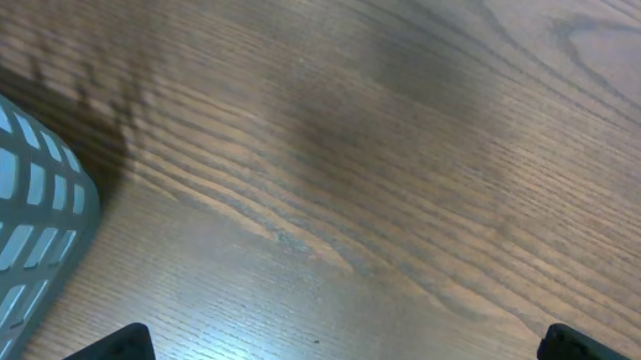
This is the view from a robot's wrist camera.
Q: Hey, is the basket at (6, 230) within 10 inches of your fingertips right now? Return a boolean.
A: True
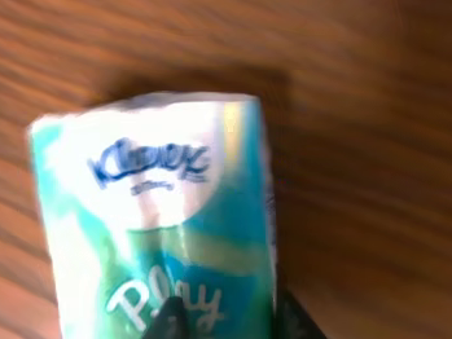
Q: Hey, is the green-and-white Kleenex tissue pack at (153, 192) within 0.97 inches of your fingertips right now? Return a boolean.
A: False
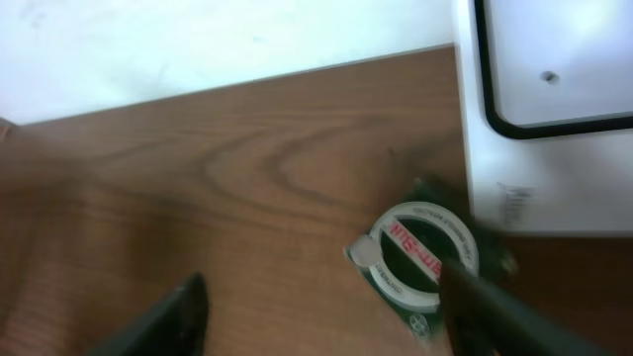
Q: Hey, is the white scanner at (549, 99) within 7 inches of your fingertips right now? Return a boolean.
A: True
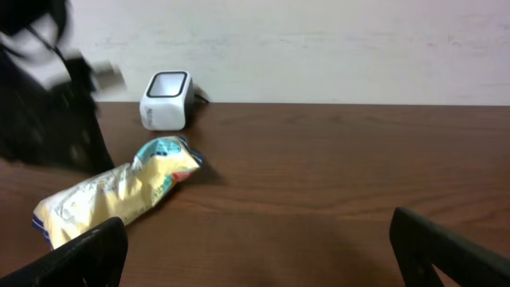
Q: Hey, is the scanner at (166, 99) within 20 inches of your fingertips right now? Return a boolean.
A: True
